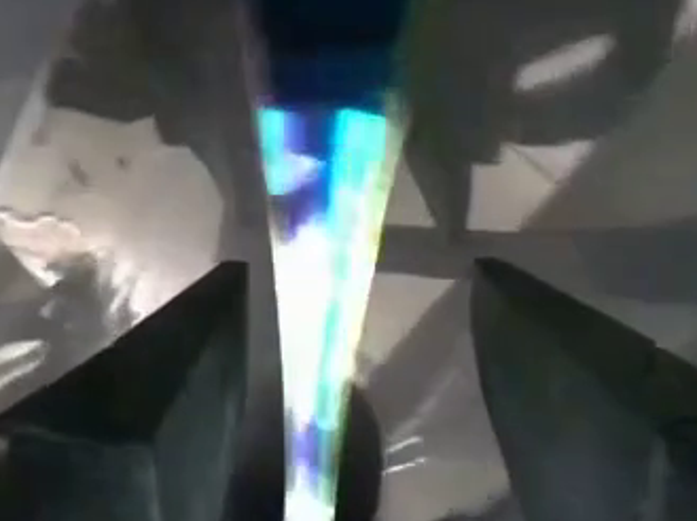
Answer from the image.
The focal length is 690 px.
Left/right offset of the thin iridescent utensil seen at column 327, row 106 with respect to the end effector? -> 6 millimetres left or so.
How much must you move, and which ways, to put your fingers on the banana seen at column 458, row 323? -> This image doesn't seem to have a banana in it.
